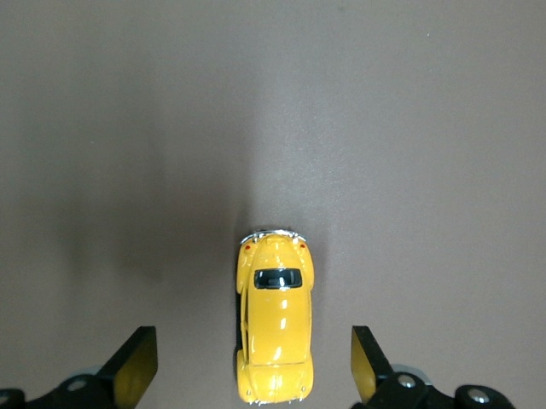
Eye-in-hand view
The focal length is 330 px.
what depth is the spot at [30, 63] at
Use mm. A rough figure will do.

177 mm

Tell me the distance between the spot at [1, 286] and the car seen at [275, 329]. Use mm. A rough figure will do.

159 mm

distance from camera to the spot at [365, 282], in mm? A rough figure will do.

207 mm

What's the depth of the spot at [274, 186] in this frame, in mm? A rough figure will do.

196 mm

